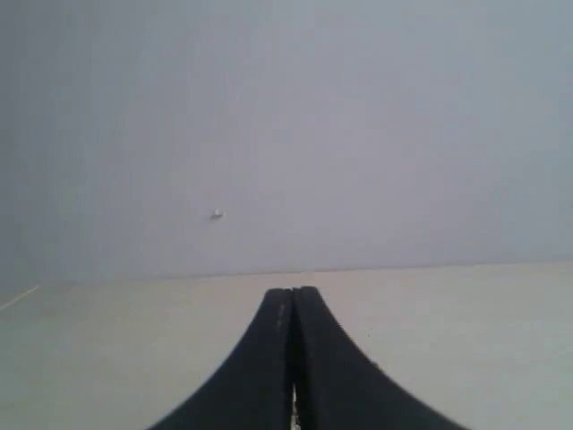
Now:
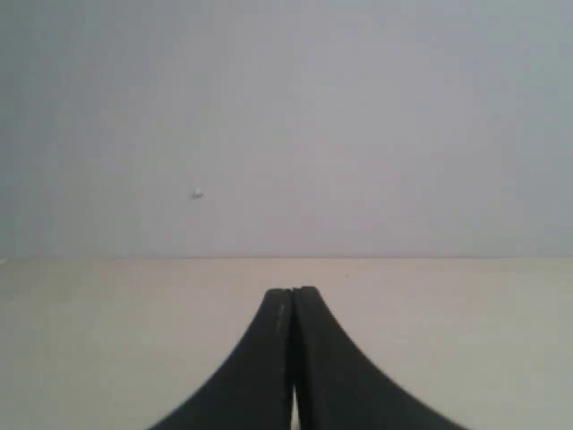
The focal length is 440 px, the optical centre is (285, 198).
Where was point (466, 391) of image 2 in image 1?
[493, 407]
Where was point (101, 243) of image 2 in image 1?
[123, 270]
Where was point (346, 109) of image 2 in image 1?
[355, 126]
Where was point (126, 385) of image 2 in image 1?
[154, 414]
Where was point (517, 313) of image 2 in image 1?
[541, 322]
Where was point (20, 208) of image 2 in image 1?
[43, 240]
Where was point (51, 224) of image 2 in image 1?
[74, 254]
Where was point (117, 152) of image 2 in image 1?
[134, 181]
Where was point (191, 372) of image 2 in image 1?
hidden
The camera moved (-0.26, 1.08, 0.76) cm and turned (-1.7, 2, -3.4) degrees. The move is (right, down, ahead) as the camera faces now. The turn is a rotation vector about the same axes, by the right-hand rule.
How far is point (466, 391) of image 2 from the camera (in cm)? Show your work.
Same point in image 1: (493, 407)
Lens distortion: small
With the camera's turn undone = (493, 407) rotated by (1.7, -2, 3.4) degrees = (460, 399)
Parallax in y = 399 − 391 = 8 px, too small to triangulate
Depth by eye ≈ 41.8 cm
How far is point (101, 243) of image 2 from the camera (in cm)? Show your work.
Same point in image 1: (123, 270)
Lens distortion: small
With the camera's turn undone = (123, 270) rotated by (1.7, -2, 3.4) degrees = (102, 247)
Parallax in y = 247 − 243 = 4 px, too small to triangulate
Depth by eye ≈ 91.5 cm
